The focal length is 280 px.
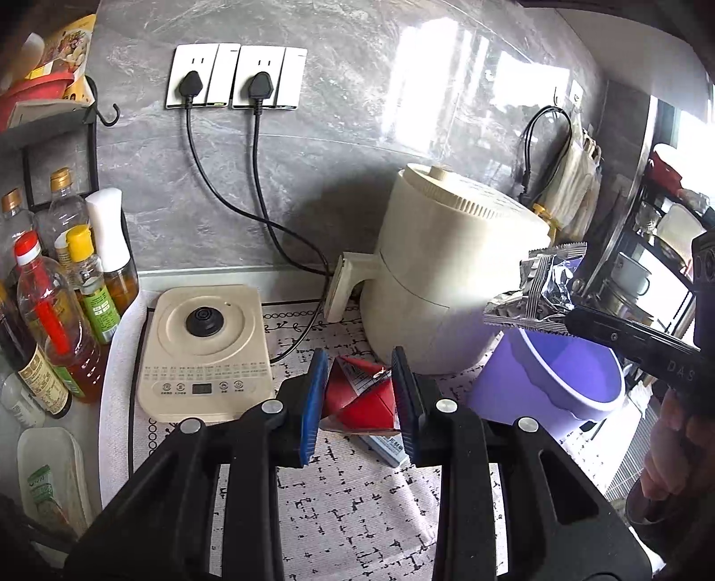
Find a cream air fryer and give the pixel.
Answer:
(447, 277)

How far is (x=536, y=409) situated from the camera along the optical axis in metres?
0.215

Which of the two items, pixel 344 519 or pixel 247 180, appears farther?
pixel 247 180

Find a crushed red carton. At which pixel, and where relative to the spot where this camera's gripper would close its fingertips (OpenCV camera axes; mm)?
(362, 393), offset (3, 15, -10)

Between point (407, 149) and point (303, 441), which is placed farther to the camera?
point (407, 149)

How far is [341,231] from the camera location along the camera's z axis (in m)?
0.448

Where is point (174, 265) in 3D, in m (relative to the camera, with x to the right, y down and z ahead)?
(-0.289, -0.034, 0.367)

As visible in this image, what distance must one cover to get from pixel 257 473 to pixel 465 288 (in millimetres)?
278

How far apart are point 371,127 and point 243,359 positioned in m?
0.363

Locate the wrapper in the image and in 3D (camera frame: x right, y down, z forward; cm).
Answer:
(536, 291), at (12.6, 0.3, 16.4)

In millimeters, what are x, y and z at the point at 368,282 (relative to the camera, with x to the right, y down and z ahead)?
(18, -6, 403)

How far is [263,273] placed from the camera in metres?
0.427

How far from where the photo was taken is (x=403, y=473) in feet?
0.842

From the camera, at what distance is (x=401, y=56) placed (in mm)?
293

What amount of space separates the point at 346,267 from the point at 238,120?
0.245 metres

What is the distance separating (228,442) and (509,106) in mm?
618

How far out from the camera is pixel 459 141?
415 millimetres

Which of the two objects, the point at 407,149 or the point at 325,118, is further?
the point at 407,149

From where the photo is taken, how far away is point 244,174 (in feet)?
1.097

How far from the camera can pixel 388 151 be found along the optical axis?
0.390 m
